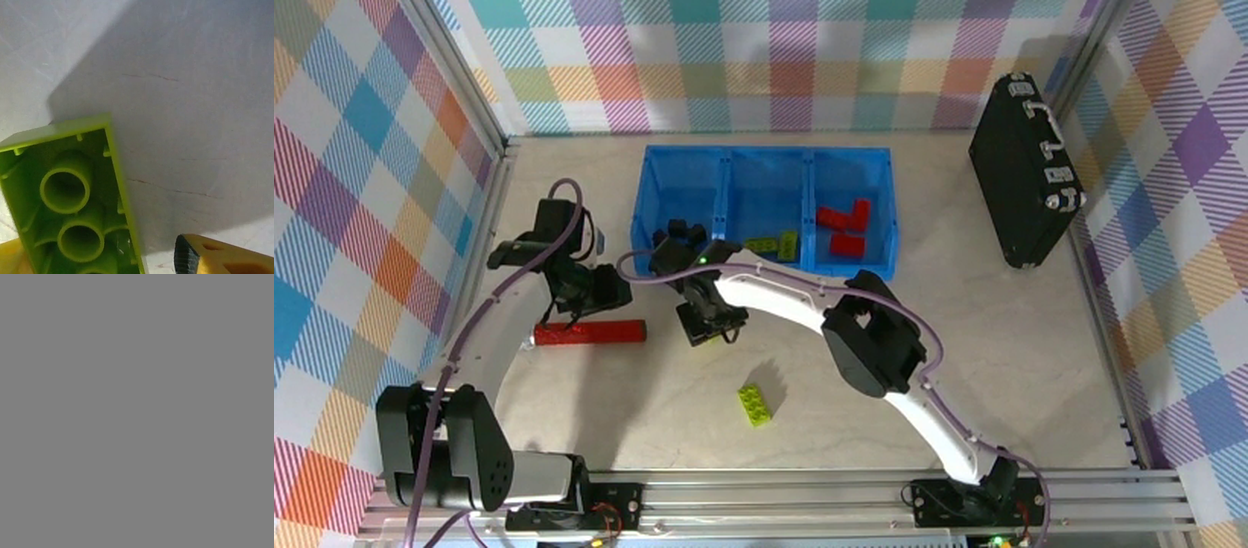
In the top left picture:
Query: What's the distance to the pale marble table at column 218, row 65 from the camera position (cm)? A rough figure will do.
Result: about 8 cm
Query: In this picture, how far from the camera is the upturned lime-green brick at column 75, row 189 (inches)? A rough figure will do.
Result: about 3 in
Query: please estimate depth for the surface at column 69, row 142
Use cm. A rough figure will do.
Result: about 8 cm
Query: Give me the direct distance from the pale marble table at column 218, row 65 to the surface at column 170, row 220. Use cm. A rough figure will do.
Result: about 5 cm
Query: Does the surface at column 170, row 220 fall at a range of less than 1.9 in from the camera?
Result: no
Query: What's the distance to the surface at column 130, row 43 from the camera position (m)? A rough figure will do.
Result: about 0.08 m
